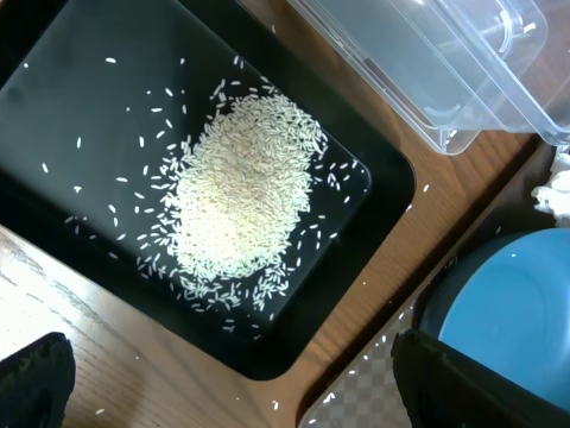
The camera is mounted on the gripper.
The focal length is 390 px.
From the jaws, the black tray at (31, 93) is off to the left as seen in the photo.
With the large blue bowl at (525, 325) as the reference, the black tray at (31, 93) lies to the left in the picture.
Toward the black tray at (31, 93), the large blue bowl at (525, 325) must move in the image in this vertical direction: up.
